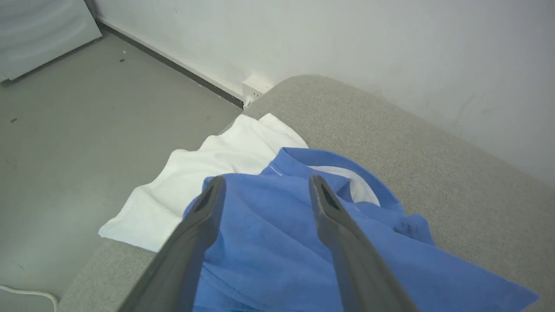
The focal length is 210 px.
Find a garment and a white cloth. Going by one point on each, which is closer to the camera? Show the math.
Garment: pixel (269, 273), depth ~ 14.3 cm
White cloth: pixel (239, 151), depth ~ 27.3 cm
Comparison: 14.3 < 27.3
Closer: garment
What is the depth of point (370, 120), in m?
0.323
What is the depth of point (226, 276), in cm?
14.0
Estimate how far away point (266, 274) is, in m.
0.142
